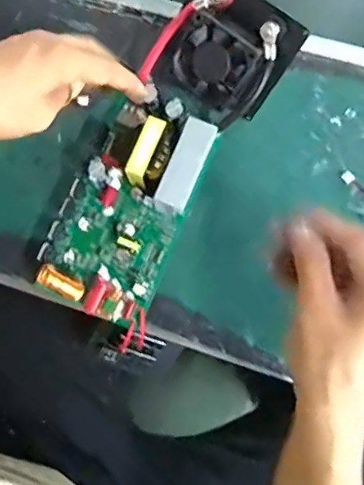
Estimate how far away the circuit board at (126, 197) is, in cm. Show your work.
Edge pixels: (177, 97), (88, 314)
Real size ≈ 18.7 cm
Size in pixels = √((177 − 88)² + (314 − 97)²) = 235 px
Focal length ≈ 520 px
Depth = focal length × real size / size in pixels = 520 × 18.7 / 235 = 41.4 cm
